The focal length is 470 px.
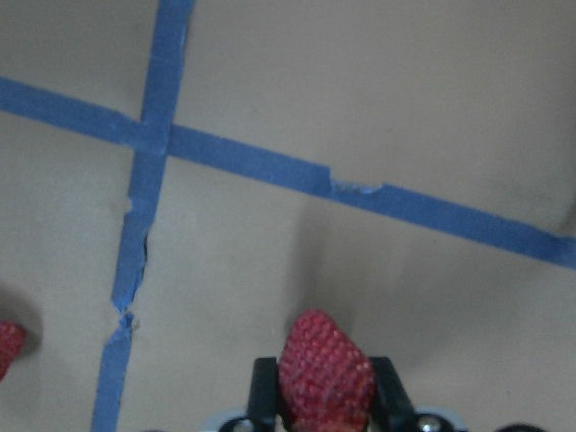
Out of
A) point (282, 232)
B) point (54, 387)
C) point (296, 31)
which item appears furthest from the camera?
point (54, 387)

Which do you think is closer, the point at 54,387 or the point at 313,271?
the point at 313,271

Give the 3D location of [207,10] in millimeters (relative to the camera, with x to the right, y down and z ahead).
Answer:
(-22, -56, 128)

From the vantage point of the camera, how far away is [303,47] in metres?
0.13

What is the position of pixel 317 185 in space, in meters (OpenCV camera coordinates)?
(0.009, -0.009, 0.143)

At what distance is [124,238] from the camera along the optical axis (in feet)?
0.50

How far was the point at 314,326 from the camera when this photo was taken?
5.80 inches

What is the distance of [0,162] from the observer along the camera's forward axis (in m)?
0.15

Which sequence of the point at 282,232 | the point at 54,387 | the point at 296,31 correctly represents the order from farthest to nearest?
the point at 54,387 > the point at 282,232 > the point at 296,31

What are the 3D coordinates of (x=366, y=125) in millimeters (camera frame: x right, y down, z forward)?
(23, -26, 136)

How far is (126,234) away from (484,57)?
0.391ft

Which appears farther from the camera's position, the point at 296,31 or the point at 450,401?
the point at 450,401

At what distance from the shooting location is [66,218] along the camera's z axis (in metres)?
0.15

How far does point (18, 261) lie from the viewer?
159 mm

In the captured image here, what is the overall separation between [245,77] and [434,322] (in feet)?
0.33

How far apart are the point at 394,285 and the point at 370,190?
34mm

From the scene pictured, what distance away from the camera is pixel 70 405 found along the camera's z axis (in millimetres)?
179

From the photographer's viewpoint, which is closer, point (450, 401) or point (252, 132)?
point (252, 132)

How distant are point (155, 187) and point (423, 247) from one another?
8.6cm

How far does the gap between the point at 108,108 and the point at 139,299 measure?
0.212 ft

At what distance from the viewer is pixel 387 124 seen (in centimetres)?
13.6

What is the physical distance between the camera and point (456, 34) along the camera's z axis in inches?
4.97

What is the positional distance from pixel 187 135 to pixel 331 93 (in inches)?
1.74
